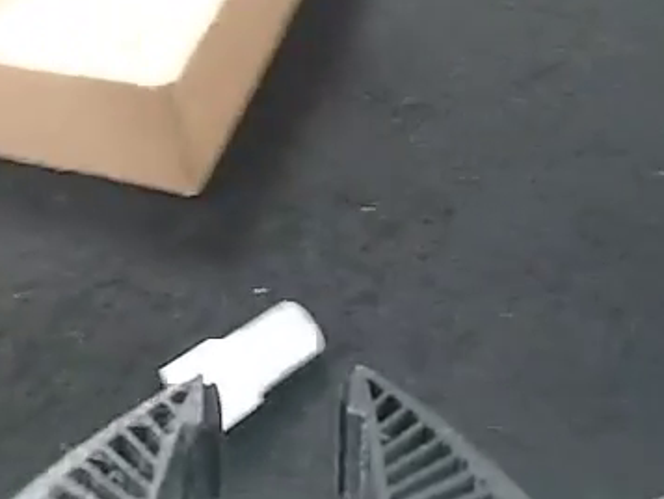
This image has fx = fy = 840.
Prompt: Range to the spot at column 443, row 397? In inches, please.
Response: About 9.1in.

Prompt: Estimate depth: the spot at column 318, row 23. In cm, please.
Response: About 32.0cm.

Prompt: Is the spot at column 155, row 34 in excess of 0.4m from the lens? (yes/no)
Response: No.

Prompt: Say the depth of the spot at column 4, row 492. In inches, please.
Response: About 8.9in.

